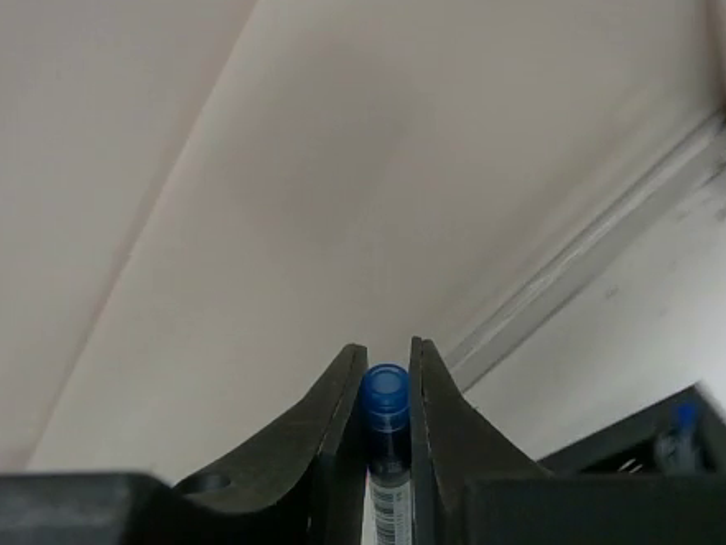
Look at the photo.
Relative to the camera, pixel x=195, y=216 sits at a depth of 398 millimetres.
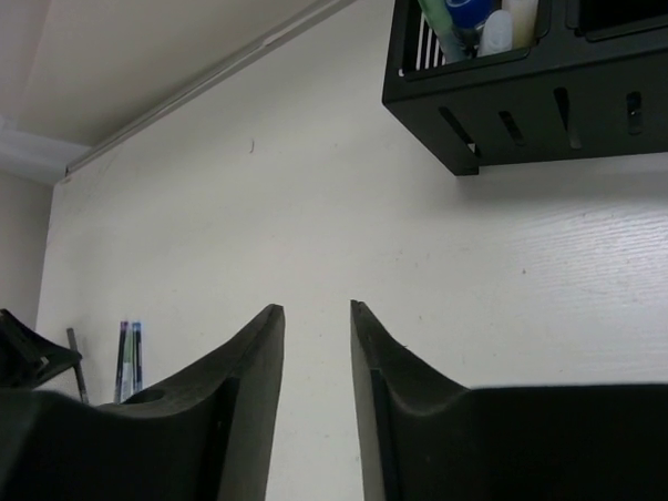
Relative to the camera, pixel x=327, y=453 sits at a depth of 379 millimetres.
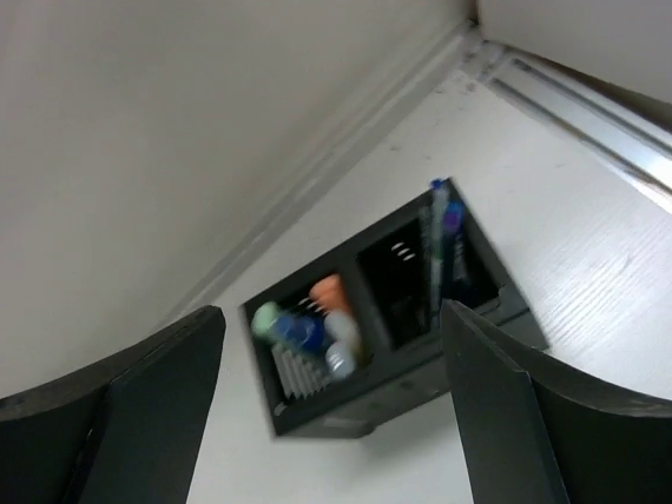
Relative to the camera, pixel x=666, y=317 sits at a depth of 334 millimetres.
